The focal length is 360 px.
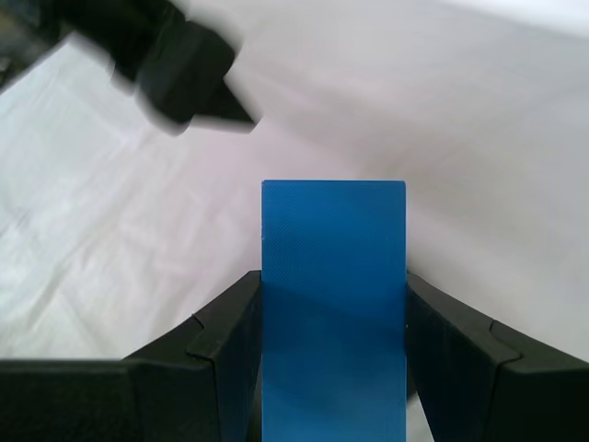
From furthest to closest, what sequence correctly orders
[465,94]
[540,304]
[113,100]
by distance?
1. [113,100]
2. [465,94]
3. [540,304]

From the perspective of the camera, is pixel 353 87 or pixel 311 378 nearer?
pixel 311 378

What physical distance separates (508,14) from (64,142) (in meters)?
0.560

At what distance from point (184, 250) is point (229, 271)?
0.191 feet

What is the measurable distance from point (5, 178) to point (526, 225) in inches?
24.67

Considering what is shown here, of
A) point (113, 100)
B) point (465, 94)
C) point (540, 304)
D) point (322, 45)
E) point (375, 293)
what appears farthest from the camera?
point (113, 100)

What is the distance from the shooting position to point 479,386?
63 millimetres

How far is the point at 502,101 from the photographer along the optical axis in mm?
334

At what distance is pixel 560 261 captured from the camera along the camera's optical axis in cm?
27.1

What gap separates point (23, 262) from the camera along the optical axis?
41.0cm

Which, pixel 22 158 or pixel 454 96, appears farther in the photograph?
pixel 22 158

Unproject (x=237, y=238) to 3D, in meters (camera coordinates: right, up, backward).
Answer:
(-0.062, -0.015, -0.356)

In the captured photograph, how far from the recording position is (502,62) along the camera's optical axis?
34.6 centimetres

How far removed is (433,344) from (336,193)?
4.5cm

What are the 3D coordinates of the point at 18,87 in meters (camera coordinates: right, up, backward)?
(-0.466, 0.225, -0.584)

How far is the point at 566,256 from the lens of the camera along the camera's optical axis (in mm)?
272

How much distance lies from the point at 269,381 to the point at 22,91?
699mm

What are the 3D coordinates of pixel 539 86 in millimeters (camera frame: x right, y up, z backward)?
(223, 127, -328)

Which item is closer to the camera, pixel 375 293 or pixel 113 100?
pixel 375 293

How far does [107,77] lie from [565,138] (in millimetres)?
589

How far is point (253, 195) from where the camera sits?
37.3 cm

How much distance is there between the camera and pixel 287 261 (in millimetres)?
99

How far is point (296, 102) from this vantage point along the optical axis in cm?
39.9
